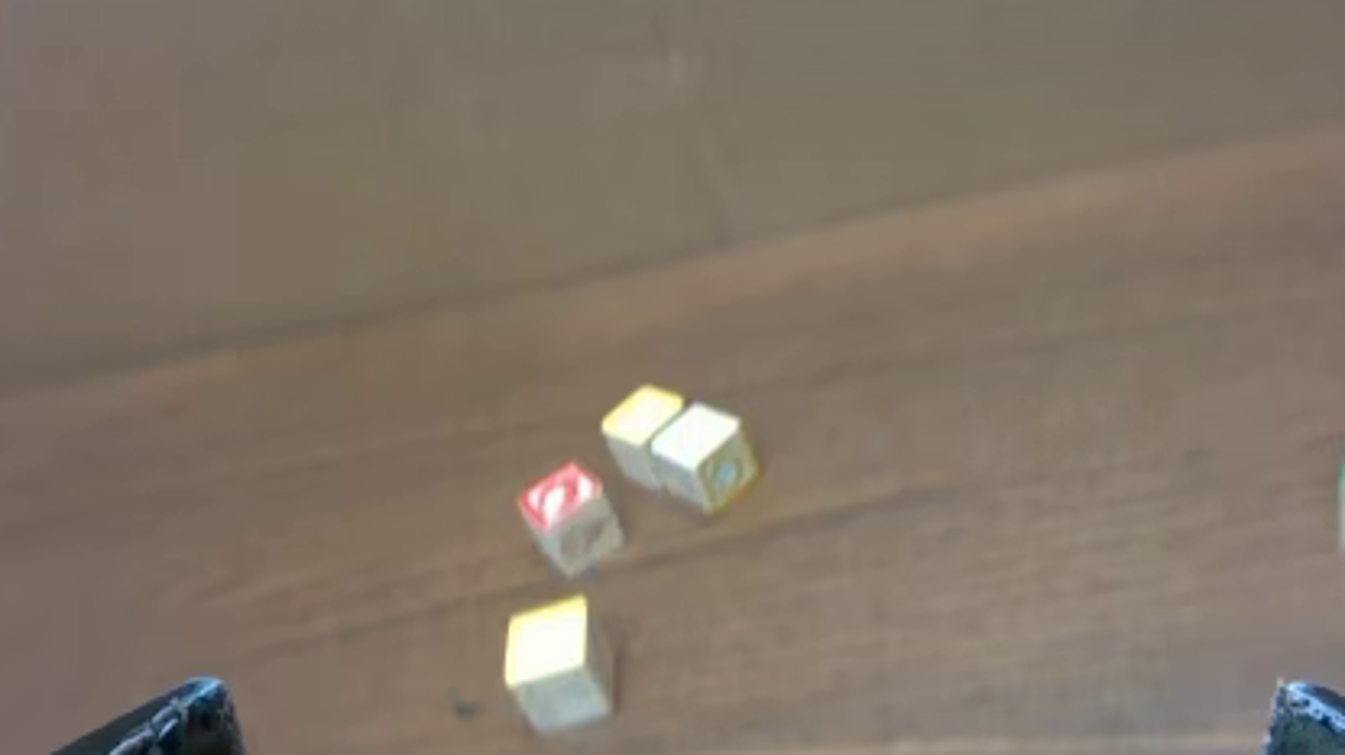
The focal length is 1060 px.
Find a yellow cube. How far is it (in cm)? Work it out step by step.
Position in the image: (555, 659)
Edges: (538, 609), (571, 727)
Size in pixels = √((571 - 538)² + (727 - 609)²) = 123 px
True size ≈ 4.3 cm
Distance = focal length · true size / size in pixels = 1060 · 4.3 / 123 = 37.1 cm
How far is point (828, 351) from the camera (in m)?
0.529
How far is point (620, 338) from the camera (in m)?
0.607
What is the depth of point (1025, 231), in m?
0.567
